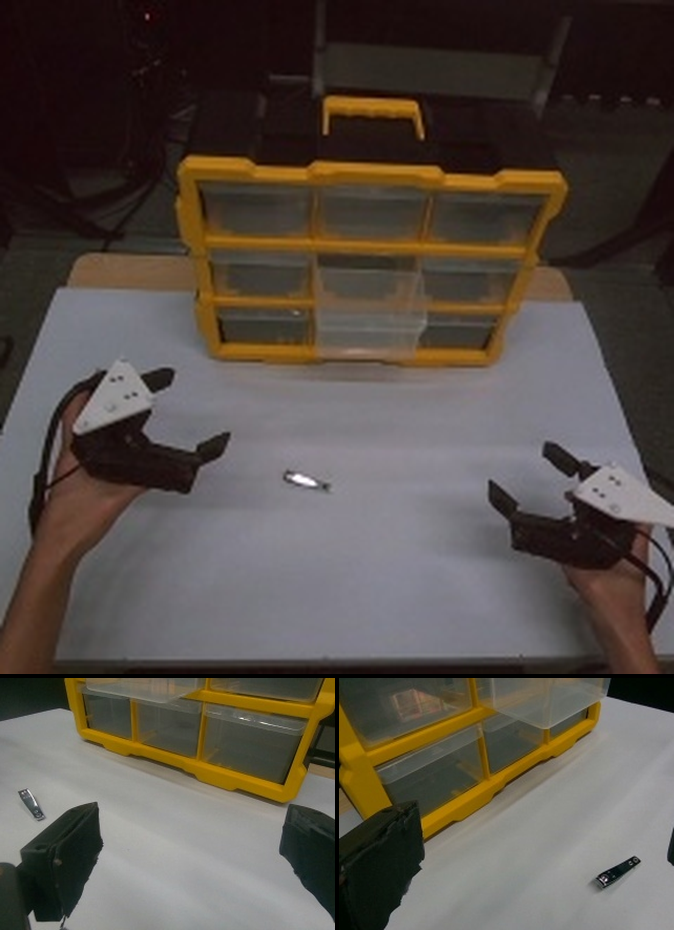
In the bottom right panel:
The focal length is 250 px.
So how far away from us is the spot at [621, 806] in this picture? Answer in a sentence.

From where the picture was taken, the spot at [621, 806] is about 12.3 inches away.

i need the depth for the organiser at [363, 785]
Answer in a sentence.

The distance between the lens and the organiser at [363, 785] is 8.5 inches.

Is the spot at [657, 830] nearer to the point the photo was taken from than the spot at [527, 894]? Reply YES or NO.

NO

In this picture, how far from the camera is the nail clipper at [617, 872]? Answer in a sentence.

The nail clipper at [617, 872] has a depth from the camera of 9.3 inches.

